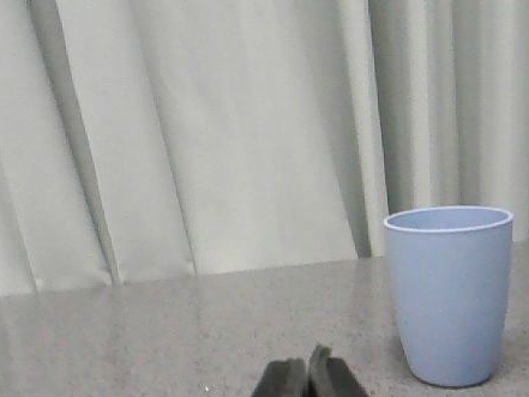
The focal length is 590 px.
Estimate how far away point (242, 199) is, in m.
0.686
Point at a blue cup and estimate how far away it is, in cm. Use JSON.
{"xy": [449, 252], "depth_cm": 33.7}
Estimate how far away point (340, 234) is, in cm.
70.5
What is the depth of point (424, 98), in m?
0.685
